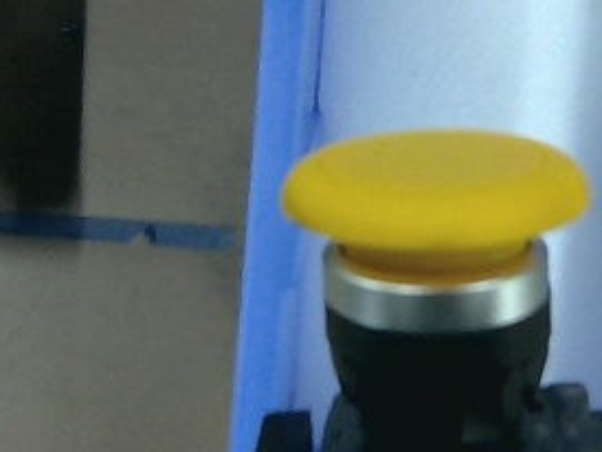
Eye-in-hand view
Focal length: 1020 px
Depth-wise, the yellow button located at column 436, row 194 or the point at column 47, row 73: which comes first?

yellow button located at column 436, row 194

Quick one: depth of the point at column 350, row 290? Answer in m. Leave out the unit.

0.141

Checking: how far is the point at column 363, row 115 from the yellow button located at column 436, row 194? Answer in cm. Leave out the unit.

23.5

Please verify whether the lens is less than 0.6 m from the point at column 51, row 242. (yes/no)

yes

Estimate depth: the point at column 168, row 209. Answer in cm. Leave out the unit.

41.9

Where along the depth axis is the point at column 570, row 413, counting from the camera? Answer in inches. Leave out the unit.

6.1

